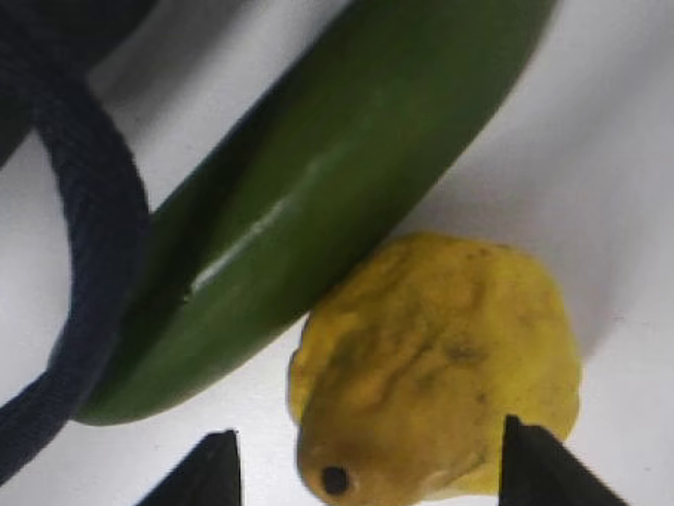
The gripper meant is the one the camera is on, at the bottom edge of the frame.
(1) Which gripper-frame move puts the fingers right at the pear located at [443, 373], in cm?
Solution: 1.6 cm right, then 0.3 cm up, then 3.2 cm forward
